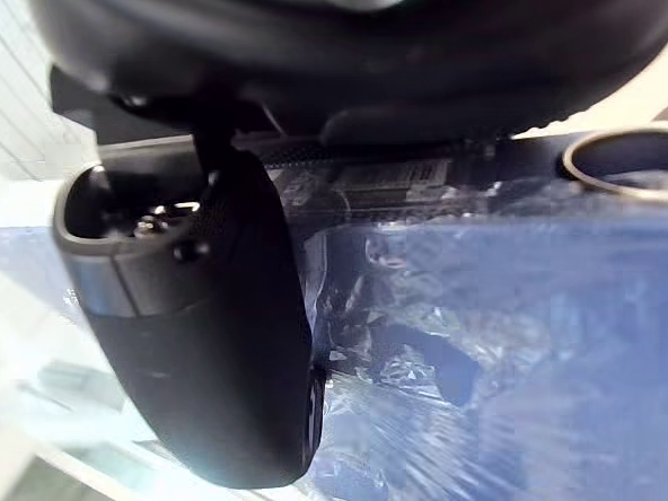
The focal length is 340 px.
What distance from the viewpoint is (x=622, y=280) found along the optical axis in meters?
0.063

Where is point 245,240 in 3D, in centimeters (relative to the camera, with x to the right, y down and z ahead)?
(-1.5, -0.2, 5.9)

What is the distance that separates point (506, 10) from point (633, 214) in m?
0.043

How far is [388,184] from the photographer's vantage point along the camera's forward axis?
8.7 cm

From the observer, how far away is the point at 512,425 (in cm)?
10.4

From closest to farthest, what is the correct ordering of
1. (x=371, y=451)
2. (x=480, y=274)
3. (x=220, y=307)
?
(x=220, y=307), (x=480, y=274), (x=371, y=451)

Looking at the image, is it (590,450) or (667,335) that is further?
(590,450)

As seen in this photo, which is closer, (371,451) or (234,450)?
(234,450)

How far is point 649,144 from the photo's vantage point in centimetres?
6.5

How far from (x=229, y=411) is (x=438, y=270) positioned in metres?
0.053

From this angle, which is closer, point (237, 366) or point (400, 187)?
point (237, 366)

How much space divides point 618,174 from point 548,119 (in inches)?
0.83

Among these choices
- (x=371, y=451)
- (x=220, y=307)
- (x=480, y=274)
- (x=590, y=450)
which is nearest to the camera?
(x=220, y=307)

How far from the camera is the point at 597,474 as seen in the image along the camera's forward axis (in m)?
0.111

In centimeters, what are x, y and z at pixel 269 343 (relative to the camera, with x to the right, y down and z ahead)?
(-1.2, 1.8, 6.6)

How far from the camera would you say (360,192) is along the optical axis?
89 millimetres

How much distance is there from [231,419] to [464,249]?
0.195 feet

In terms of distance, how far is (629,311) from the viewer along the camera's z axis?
6.6cm

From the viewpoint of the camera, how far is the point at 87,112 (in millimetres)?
44

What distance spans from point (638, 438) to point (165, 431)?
123 millimetres

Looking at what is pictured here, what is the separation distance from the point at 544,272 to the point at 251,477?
0.078 metres

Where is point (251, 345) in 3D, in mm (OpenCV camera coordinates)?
(-15, 17, 62)

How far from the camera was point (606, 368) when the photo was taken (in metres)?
0.077
